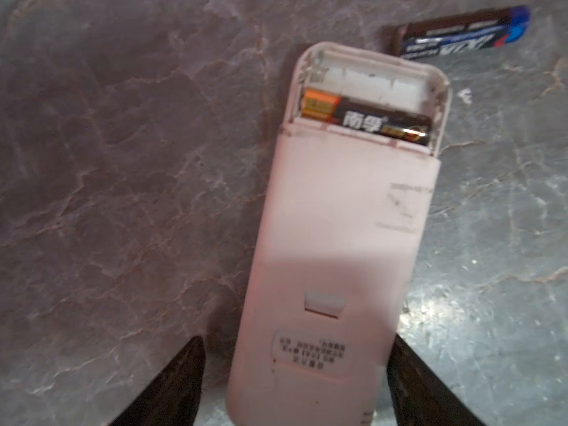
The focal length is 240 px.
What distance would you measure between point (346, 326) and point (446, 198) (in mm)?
59

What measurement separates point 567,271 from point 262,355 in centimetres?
11.9

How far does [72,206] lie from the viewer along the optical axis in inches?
4.07

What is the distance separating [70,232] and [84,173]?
2.4 cm

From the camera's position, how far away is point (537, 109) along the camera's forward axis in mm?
84

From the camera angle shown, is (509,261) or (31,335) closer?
(509,261)

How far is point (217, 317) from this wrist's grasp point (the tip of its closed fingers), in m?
0.033

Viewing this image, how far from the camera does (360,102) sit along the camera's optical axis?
82 mm

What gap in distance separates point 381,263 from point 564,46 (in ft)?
0.330

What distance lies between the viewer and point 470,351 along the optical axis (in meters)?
0.093

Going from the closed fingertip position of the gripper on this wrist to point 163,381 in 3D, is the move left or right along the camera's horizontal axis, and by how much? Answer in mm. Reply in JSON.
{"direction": "left", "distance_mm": 39}

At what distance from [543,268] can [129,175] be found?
16.7 cm

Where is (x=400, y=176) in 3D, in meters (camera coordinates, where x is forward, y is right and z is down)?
(0.078, 0.039, -0.011)

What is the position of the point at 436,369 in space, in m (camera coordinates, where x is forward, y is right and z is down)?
(0.094, 0.062, 0.059)

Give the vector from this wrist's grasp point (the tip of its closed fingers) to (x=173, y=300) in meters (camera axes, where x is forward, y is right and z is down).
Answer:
(0.007, -0.049, -0.016)

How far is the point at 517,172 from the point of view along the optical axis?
8.7 centimetres

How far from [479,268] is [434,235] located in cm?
2.1

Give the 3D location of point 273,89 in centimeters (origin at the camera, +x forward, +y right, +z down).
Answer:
(9.2, -0.4, -4.5)

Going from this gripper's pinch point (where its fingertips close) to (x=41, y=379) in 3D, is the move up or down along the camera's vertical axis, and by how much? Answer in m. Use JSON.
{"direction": "down", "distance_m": 0.018}

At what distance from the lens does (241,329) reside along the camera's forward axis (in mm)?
85

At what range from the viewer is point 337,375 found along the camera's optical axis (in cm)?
8.1

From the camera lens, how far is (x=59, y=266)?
0.347ft

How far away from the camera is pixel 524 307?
0.294 feet

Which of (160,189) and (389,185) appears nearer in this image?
(389,185)
